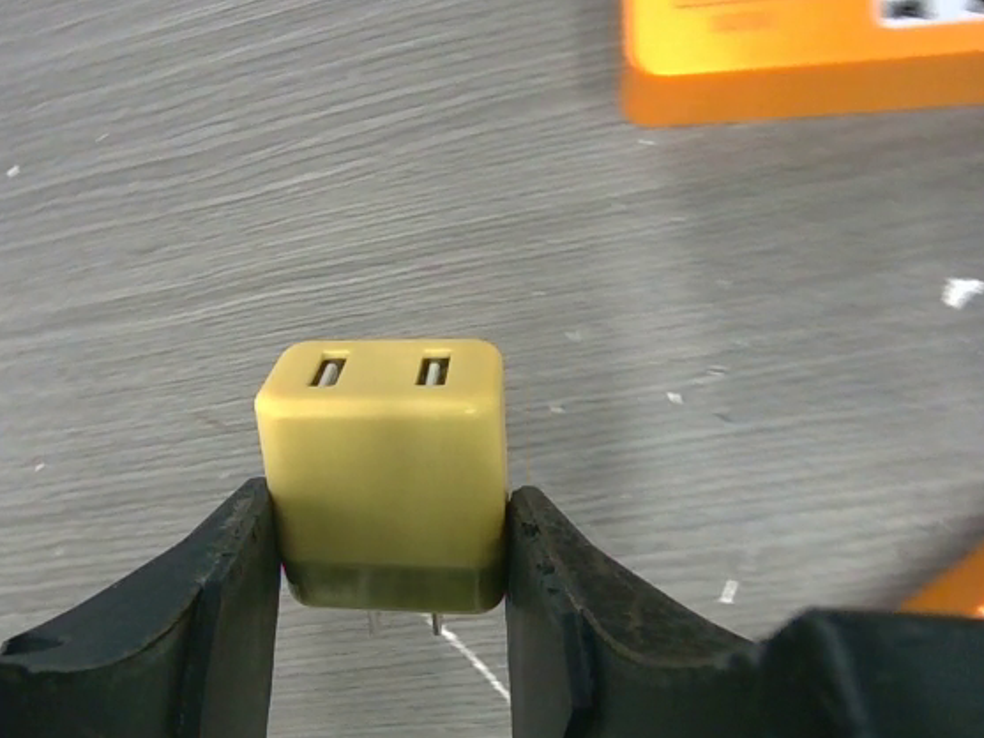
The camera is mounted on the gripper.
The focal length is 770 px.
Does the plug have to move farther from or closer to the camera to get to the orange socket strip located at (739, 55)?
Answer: farther
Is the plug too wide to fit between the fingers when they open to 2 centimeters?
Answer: Yes.
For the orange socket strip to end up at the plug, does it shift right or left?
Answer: left
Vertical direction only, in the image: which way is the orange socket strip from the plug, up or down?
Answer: up
